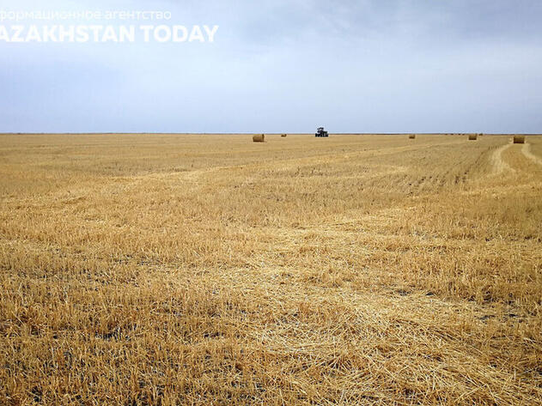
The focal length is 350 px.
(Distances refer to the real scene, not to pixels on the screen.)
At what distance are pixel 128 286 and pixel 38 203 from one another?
7.66m

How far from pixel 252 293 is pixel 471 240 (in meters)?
4.43

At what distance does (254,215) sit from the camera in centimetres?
845

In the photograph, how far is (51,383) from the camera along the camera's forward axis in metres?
2.82

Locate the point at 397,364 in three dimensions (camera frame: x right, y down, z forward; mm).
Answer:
(1094, 1398, 3030)

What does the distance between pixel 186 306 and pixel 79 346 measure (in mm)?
1102

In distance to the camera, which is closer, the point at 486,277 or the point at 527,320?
the point at 527,320

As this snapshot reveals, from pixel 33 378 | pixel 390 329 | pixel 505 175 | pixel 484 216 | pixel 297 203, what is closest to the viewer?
pixel 33 378

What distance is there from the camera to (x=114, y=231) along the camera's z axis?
7099mm

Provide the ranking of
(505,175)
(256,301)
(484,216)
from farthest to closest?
(505,175) → (484,216) → (256,301)

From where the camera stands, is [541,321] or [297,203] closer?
[541,321]

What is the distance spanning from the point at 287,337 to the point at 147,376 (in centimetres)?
129

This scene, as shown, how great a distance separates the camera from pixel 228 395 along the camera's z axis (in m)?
2.74

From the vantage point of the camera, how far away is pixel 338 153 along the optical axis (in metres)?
28.9

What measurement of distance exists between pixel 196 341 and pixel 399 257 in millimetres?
3508

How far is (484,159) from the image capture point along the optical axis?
2287 centimetres

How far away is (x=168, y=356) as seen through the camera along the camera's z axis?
3156 mm

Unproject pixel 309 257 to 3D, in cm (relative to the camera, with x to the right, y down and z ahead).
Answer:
(63, 89, 569)

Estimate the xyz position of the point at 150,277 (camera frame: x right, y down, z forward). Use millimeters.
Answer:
(-1644, 1024, 4901)

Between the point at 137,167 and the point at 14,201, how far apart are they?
929 cm

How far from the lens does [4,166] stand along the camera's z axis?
62.1ft

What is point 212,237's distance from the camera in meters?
6.74

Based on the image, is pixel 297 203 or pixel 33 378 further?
pixel 297 203
